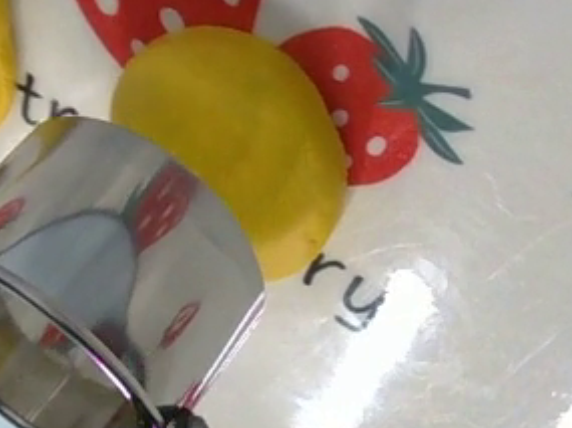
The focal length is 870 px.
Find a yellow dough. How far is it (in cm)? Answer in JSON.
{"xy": [215, 95], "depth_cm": 16.0}
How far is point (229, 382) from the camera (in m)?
0.229
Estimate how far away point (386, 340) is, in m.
0.190
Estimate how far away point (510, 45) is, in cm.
13.7
